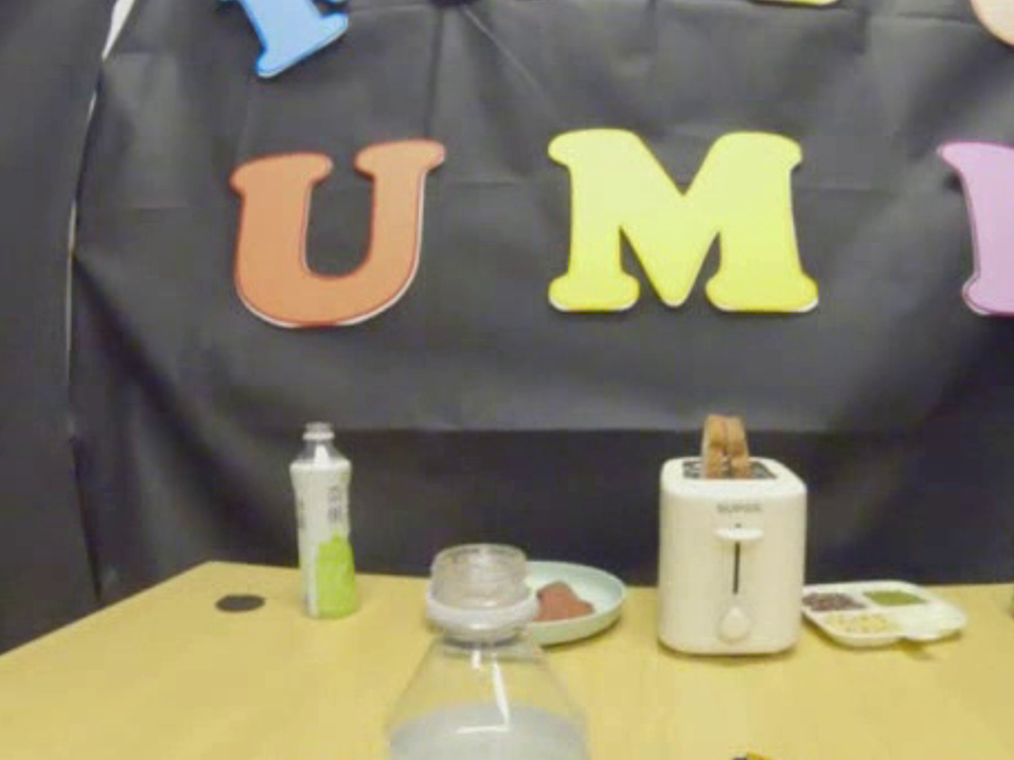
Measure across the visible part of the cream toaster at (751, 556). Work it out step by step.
Physical size ≈ 11.9 cm
Edge pixels: (660, 556), (803, 556)
Size in pixels = 803 − 660 = 143 px
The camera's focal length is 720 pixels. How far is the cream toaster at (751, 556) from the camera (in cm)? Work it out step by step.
Distance = focal length × physical size ÷ size in pixels = 720 × 11.9 ÷ 143 = 59.9 cm
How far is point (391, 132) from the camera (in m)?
0.873
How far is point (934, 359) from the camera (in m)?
0.809
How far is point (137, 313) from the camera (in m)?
0.862
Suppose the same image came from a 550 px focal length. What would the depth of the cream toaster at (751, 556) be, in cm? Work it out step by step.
Distance = focal length × physical size ÷ size in pixels = 550 × 11.9 ÷ 143 = 45.8 cm
